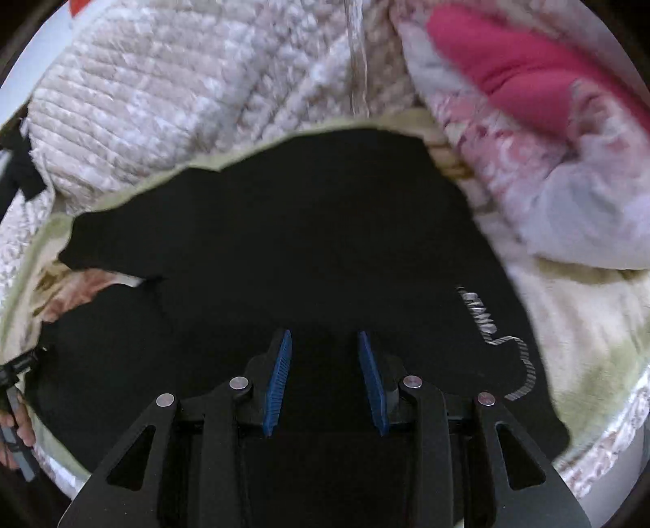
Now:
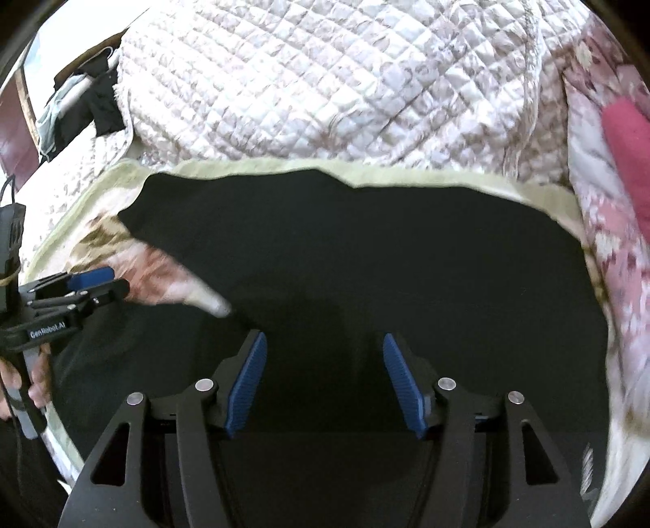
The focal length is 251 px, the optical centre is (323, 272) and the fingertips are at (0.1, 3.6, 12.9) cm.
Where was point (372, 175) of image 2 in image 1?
[233, 156]
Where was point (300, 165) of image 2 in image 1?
[180, 169]
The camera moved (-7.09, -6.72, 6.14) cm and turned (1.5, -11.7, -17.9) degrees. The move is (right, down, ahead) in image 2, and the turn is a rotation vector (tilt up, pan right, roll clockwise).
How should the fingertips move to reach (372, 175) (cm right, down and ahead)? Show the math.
Same point in image 1: (233, 156)
Lens distortion: too large to triangulate
Depth: about 29.4 cm
Right of the camera: about 6.2 cm
Down from the camera: about -12.2 cm
Offset = (right, down, depth) - fingertips = (6.2, -12.2, 29.4) - (0.1, 3.6, 12.9) = (6.1, -15.8, 16.5) cm
Would the fingertips close on that exact spot? no
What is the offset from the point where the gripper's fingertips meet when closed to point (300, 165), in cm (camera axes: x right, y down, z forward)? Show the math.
Same point in image 1: (180, 169)
Lens distortion: too large to triangulate
Depth: about 32.0 cm
Right of the camera: about -3.1 cm
Down from the camera: about -14.7 cm
Offset = (right, down, depth) - fingertips = (-3.1, -14.7, 32.0) - (0.1, 3.6, 12.9) = (-3.2, -18.3, 19.1) cm
Would the fingertips close on that exact spot? no
